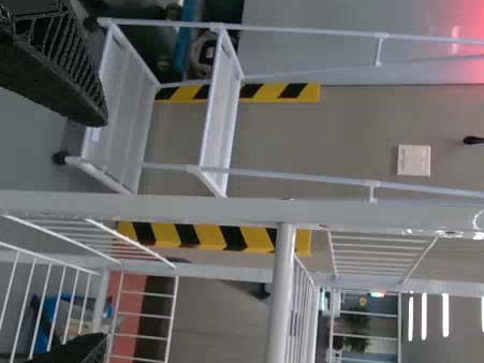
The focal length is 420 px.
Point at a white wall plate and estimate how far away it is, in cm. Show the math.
Position in the image: (412, 160)
Edges: (395, 161), (430, 161)
Span in pixels = 430 - 395 = 35 px
Real span ≈ 12.8 cm
Distance = focal length · real span / span in pixels = 420 · 12.8 / 35 = 153.6 cm
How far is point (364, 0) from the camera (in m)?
1.854
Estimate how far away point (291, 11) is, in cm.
191.1
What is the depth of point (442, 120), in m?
1.599
